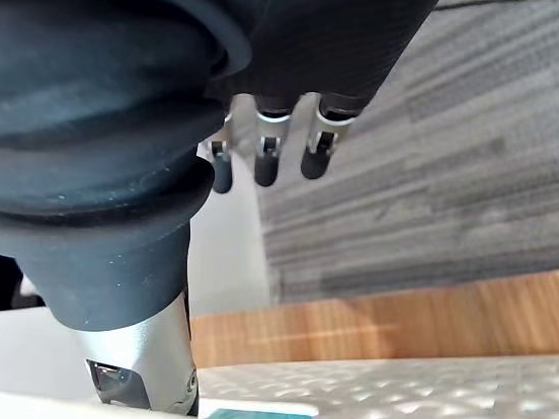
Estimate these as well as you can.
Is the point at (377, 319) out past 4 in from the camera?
yes
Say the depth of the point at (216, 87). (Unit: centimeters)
It's 7.2 cm away.
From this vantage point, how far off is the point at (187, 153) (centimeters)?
It's about 5.5 cm away.
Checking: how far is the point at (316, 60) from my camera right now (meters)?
0.068 m.
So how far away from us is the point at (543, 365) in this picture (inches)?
Close to 6.1 in.
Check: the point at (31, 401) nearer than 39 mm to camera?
no
